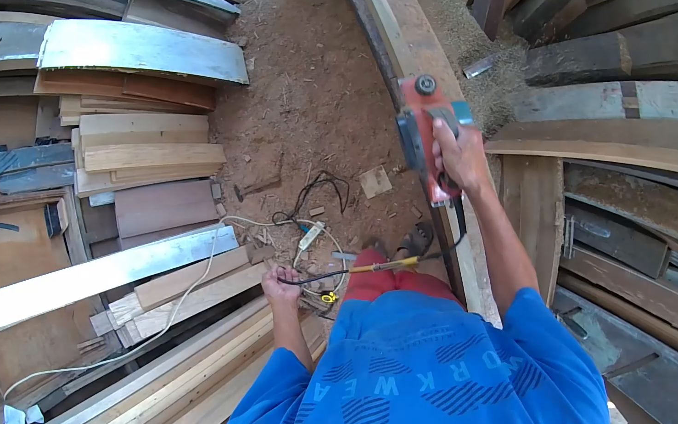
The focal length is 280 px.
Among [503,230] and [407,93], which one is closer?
[503,230]

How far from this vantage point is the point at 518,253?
1.213ft

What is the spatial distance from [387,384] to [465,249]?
40.8 centimetres

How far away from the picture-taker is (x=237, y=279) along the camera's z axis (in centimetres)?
128.7

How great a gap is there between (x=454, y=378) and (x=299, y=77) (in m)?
1.48

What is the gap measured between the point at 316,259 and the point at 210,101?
106.6 cm

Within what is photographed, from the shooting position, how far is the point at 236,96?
1.41 m

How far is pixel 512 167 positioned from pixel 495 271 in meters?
0.75

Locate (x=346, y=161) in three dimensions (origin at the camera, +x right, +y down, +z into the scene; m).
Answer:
(0.036, -0.245, 1.350)

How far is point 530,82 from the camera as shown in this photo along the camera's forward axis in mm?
802

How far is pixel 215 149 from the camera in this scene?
4.727 ft

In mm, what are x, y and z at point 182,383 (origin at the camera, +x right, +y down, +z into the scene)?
(-588, 623, 783)

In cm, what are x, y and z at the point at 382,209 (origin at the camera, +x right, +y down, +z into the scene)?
(20.9, -1.3, 135.1)

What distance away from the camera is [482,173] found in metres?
0.40

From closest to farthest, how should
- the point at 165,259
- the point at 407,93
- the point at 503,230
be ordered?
the point at 503,230 < the point at 407,93 < the point at 165,259

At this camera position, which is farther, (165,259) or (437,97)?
(165,259)

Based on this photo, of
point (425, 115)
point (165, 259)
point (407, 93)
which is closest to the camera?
point (425, 115)

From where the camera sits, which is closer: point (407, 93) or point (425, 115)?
point (425, 115)

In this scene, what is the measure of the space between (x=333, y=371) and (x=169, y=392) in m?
0.85

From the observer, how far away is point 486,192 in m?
0.39

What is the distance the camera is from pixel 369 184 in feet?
4.43

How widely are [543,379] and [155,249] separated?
1341mm

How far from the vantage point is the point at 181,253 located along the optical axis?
3.940ft
